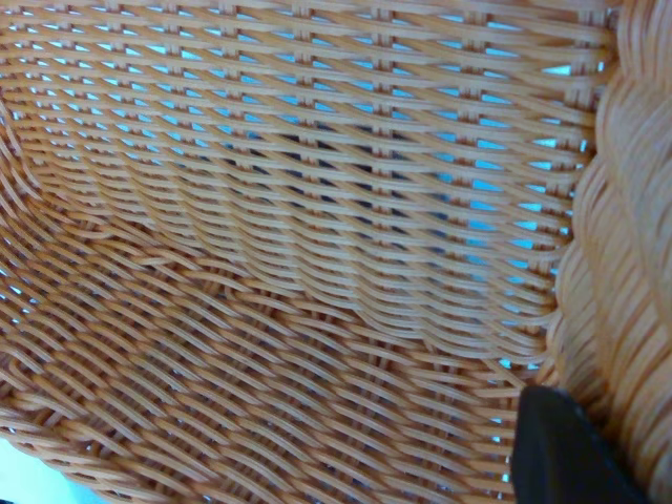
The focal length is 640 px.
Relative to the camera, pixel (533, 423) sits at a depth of 11 cm.
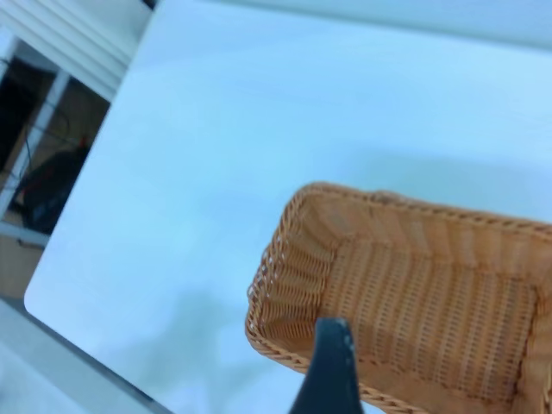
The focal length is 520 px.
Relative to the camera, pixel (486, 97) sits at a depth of 59 cm.
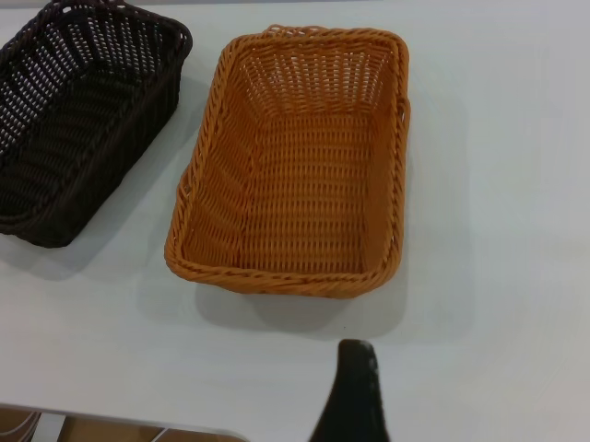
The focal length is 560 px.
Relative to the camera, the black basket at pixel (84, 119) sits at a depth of 67 cm.
